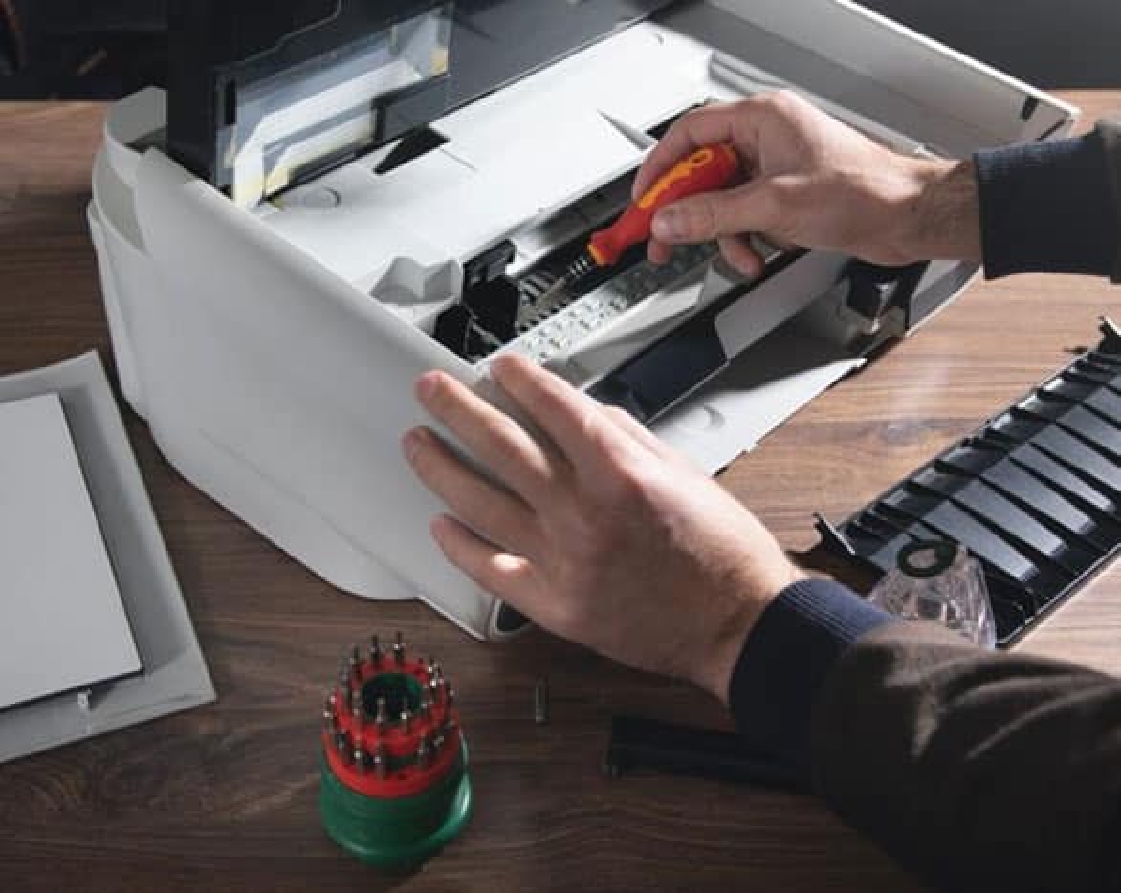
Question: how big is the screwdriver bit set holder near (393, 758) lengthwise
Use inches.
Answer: 3.7

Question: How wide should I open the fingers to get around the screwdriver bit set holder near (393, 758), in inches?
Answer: 2.3

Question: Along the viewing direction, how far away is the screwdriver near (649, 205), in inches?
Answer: 46.0

